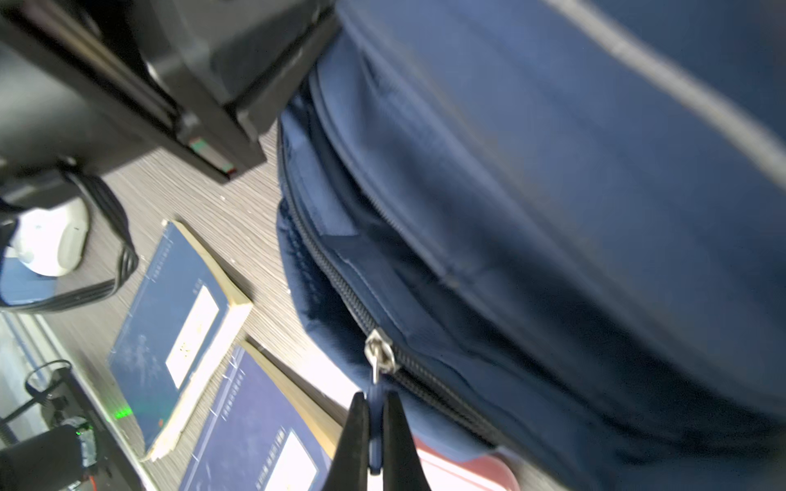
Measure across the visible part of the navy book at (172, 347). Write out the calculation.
Real size ≈ 18.8 cm
Opposite edges: (138, 425), (212, 258)
Apparent size = √((212 − 138)² + (425 − 258)²) = 183 px
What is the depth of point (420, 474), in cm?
6.1
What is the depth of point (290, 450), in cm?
20.7
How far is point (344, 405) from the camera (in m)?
0.214
